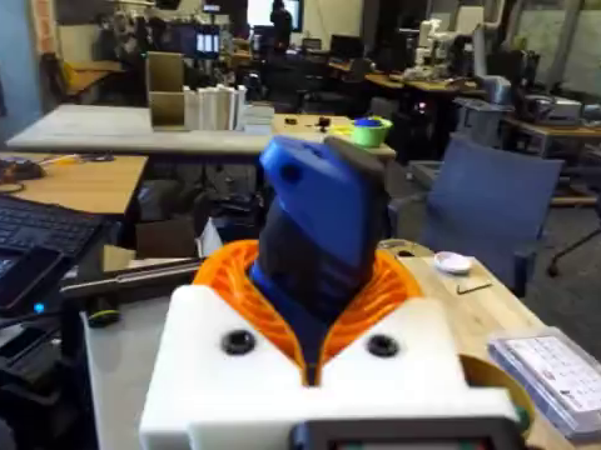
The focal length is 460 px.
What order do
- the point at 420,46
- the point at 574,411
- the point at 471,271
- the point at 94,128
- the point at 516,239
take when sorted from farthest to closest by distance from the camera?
the point at 420,46
the point at 94,128
the point at 516,239
the point at 471,271
the point at 574,411

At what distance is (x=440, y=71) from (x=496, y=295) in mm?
3979

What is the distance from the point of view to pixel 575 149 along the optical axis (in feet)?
13.24

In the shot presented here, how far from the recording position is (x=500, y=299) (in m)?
0.93

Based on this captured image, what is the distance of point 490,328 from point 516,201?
1.03 m

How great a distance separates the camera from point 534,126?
349.6cm

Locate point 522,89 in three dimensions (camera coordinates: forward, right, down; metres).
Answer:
(4.058, 1.972, -1.208)

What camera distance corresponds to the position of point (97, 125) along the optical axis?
2008 millimetres

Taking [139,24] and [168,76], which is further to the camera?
[139,24]

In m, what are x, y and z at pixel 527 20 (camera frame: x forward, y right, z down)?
(5.156, 2.568, -2.319)

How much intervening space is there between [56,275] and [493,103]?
3.56 metres

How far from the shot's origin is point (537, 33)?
510.4 centimetres

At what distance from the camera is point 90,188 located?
4.640 feet

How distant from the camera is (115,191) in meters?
1.40

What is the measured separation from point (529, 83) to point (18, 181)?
4331 mm

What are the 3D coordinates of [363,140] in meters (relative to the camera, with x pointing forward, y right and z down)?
(2.026, 0.279, -0.375)

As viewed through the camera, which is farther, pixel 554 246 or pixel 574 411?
pixel 554 246

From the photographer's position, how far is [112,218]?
1268 millimetres

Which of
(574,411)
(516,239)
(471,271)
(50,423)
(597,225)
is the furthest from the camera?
(597,225)

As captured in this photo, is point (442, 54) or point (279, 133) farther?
point (442, 54)

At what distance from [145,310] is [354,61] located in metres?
4.53

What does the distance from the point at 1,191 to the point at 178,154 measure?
2.122 ft

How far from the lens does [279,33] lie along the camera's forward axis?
15.036 feet
